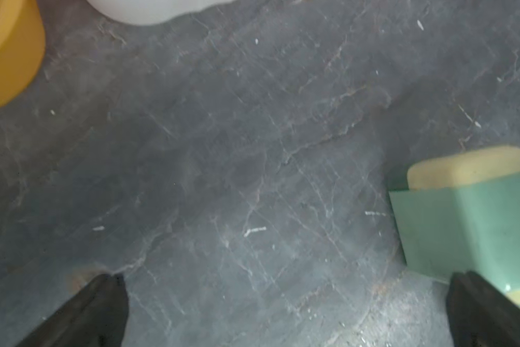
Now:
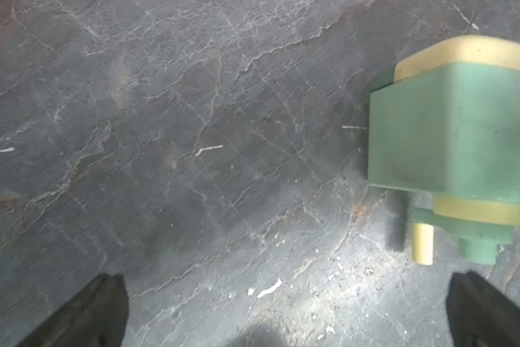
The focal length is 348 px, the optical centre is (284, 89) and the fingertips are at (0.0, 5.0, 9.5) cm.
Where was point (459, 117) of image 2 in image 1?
[475, 231]
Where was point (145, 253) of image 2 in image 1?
[201, 321]
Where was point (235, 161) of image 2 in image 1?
[276, 242]
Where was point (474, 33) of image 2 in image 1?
[476, 137]
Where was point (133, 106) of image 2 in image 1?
[196, 193]
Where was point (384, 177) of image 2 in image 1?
[423, 270]
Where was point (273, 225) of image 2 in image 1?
[307, 300]
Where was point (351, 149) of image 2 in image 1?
[372, 233]
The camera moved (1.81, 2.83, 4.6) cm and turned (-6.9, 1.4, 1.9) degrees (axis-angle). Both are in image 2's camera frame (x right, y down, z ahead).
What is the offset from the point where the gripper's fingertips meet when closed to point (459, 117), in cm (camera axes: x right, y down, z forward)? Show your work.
Match in image 1: (475, 231)
Lens distortion: small, but non-square pixels can throw off triangulation
Estimated depth ≈ 13.9 cm
Right of the camera = (x - centre x) · depth / focal length = (459 - 284) · 13.9 / 348 = 7.0 cm
Down from the camera = (y - centre y) · depth / focal length = (117 - 89) · 13.9 / 348 = 1.1 cm
From the fingertips = (right, down, depth) - fingertips = (7.0, 1.1, 13.9) - (0.0, 5.0, 9.5) = (7.0, -3.9, 4.4) cm
Between the fingers? no
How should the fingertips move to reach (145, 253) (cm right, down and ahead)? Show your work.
Match in image 1: (201, 321)
Lens distortion: small
Corrected for the turn = (201, 321) rotated by (6.9, -1.4, -1.9) degrees = (205, 268)
Parallax in x = 205 - 145 = 60 px
Pixels from centre = 205 - 284 = -79 px
Depth = (focal length · move right - pixels from centre · move ahead) / parallax = (348 · 1.81 - (-79) · 4.6) / 60 = (629.88 - (-363.4)) / 60 = 993.28 / 60 = 16.6 cm
Right of the camera ≈ -6.6 cm
Down from the camera ≈ 7.3 cm
From the fingertips = (right, down, depth) - fingertips = (-6.6, 7.3, 16.6) - (0.0, 5.0, 9.5) = (-6.6, 2.3, 7.1) cm
Between the fingers? no
